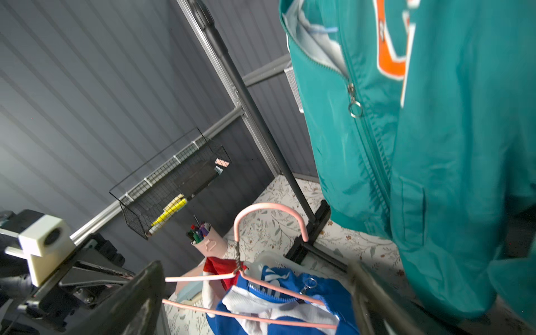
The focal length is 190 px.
Which way should you move, and how far in each direction, so you point directly at the teal jacket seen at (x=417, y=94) in centimeters? Right by 12.4 cm, then up by 6.7 cm.
Give me the depth of the teal jacket. (in centimeters) 14.9 cm.
